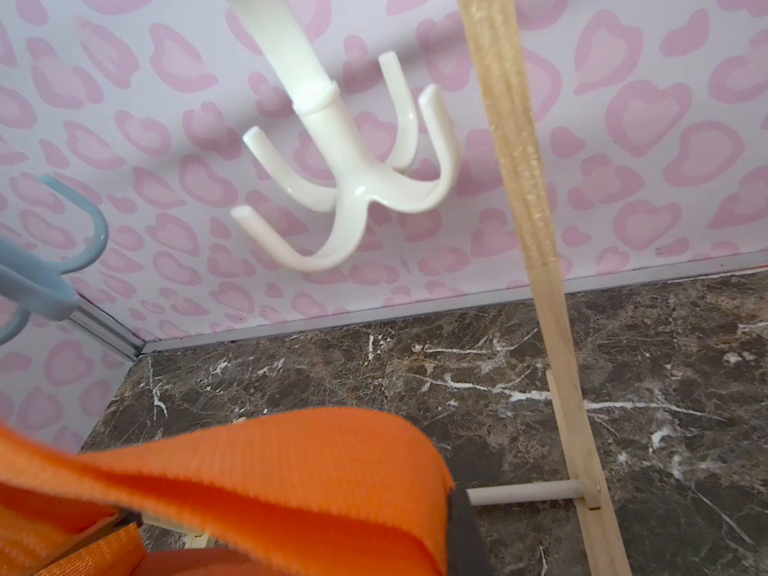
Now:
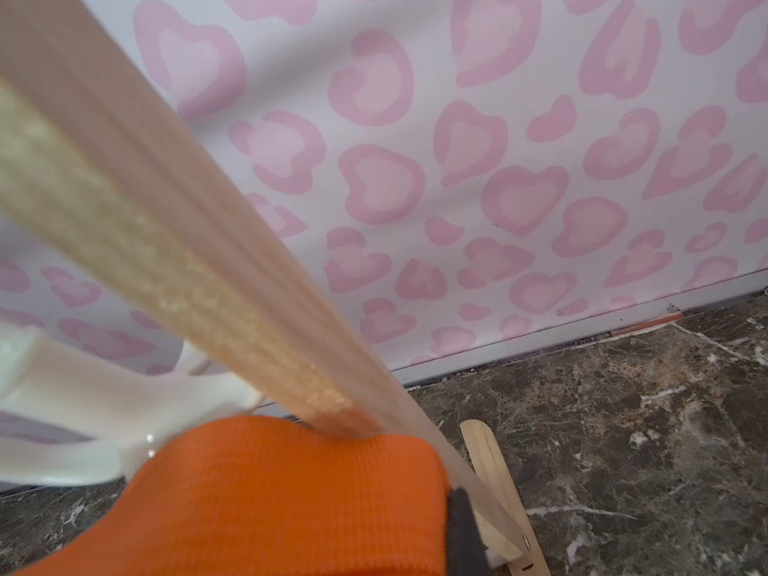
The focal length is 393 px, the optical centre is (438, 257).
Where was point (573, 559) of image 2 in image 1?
[657, 444]
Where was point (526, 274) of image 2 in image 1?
[633, 200]
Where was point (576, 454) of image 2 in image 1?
[667, 365]
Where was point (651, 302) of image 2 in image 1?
[755, 252]
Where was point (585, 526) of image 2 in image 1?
[671, 421]
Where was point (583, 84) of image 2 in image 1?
out of view
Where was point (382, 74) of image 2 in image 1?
out of view
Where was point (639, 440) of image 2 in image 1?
[733, 359]
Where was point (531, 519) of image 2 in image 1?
[617, 410]
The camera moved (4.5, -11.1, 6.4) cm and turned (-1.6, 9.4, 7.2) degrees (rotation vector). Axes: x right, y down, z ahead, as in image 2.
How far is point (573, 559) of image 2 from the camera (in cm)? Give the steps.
Same point in image 1: (657, 444)
Lens distortion: small, but non-square pixels can throw off triangulation
Depth: about 33.2 cm
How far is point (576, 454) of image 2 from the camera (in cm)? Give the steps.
Same point in image 1: (667, 365)
Lens distortion: small, but non-square pixels can throw off triangulation
Depth: about 37.7 cm
